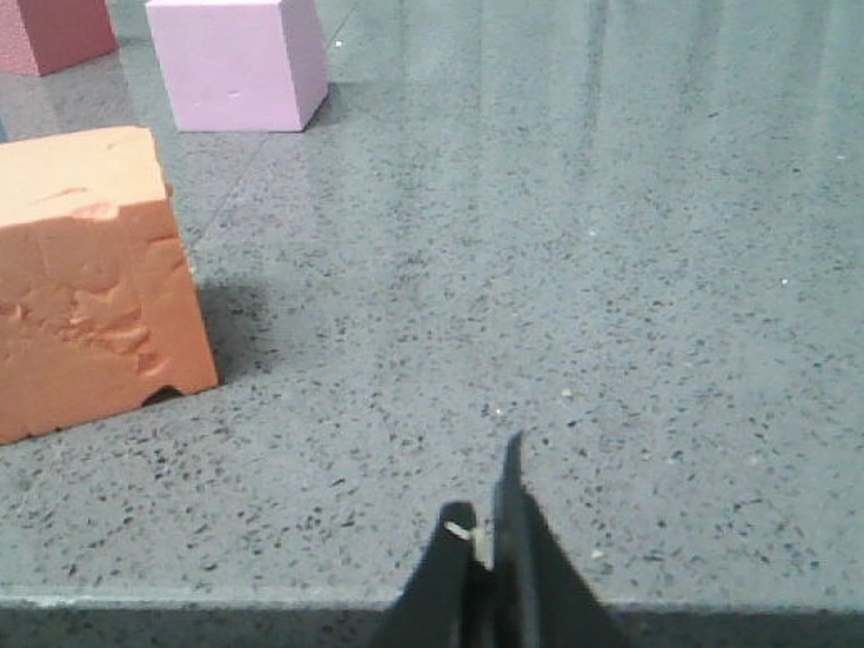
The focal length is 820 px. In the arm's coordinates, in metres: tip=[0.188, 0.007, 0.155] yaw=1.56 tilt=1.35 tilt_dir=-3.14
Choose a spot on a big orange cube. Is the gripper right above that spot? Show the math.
Big orange cube: pixel (75, 322)
Going straight down, the gripper lands: below the picture
Error right in the picture ≈ -0.105 m
Error up in the picture ≈ 0.096 m
Picture right, in the arm's axes = (cos(yaw), sin(yaw)) = (cos(1.56), sin(1.56)) = (0.011, 1.000)
Picture up, in the arm's axes = (-sin(yaw), cos(yaw)) = (-1.000, 0.011)
Move = error right × picture right + error up × picture up = -0.105 × (0.011, 1.000) + 0.096 × (-1.000, 0.011) = (-0.097, -0.104) m
New position = tip + move = (0.188, 0.007) + (-0.097, -0.104) = (0.091, -0.097) m
Length of the move = √((-0.097)² + (-0.104)²) = 0.142 m
Lined up (within 0.02 m)? 0.142 ≥ 0.02, so no
